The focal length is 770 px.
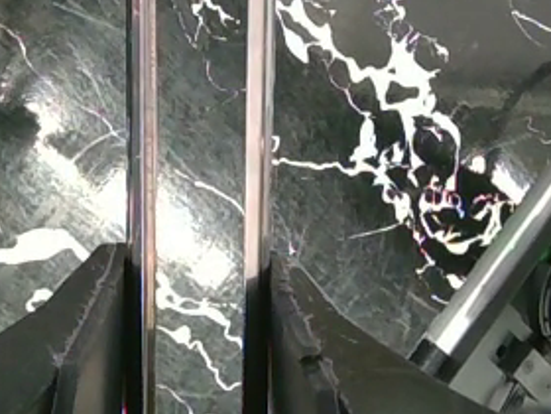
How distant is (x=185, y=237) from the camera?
0.305m

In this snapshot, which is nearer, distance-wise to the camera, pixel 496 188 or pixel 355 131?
pixel 355 131

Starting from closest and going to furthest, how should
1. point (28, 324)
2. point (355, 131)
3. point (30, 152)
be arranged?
point (28, 324), point (30, 152), point (355, 131)

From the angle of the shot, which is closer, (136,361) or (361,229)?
(136,361)

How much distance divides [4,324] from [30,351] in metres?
0.205

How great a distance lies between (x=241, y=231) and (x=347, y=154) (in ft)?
0.188

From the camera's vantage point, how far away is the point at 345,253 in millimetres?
341

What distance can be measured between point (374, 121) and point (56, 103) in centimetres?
13.7

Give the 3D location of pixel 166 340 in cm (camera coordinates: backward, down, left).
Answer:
(-31.1, 5.4, 4.4)

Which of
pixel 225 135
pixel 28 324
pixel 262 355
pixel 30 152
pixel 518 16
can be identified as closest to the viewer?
pixel 28 324

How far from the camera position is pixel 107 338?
0.109 metres

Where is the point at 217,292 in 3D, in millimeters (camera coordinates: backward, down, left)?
(-317, 35, 24)

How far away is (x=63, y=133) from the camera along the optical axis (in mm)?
275

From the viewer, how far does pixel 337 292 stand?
0.343 m

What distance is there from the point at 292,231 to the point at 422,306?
0.081m

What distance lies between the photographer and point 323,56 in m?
0.316

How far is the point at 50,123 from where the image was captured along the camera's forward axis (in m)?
0.272

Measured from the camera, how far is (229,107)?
0.992ft

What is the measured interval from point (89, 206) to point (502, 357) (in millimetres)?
214

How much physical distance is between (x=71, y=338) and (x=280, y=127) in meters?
0.226

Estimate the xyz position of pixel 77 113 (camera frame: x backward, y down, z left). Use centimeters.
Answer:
(-27.6, -3.4, 7.3)

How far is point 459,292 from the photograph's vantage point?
0.373 meters

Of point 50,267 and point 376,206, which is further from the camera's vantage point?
point 376,206
